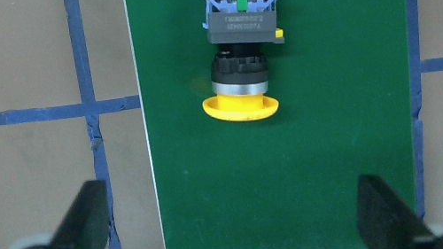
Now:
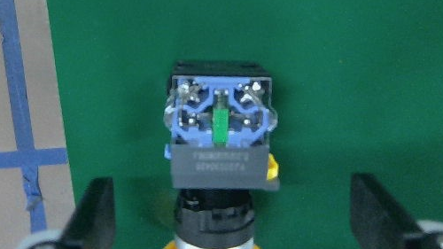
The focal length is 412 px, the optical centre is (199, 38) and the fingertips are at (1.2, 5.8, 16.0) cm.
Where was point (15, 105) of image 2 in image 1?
[79, 67]
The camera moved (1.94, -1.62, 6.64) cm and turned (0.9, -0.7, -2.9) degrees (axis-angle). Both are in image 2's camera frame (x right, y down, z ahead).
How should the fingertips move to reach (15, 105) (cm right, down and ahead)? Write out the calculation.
Match in image 1: (79, 67)
Lens distortion: small
With the camera's turn undone = (79, 67) rotated by (-0.9, 0.7, 2.9) degrees = (83, 67)
Parallax in x = 83 − 15 = 68 px
Pixels from centre = 83 − 199 = -116 px
Depth = (focal length × move right − pixels from centre × move ahead) / parallax = (412 × 1.94 − (-116) × 6.64) / 68 = (799.28 − (-770.24)) / 68 = 1569.52 / 68 = 23.1 cm
Right of the camera = (x − centre x) × depth / focal length = (15 − 199) × 23.1 / 412 = -10.3 cm
Down from the camera = (y − centre y) × depth / focal length = (105 − 38) × 23.1 / 412 = 3.8 cm
From the fingertips = (right, down, depth) − fingertips = (-10.3, 3.8, 23.1) − (1.2, 5.8, 16.0) = (-11.5, -2.0, 7.1) cm
If I closed now, would that point be between the fingertips? no
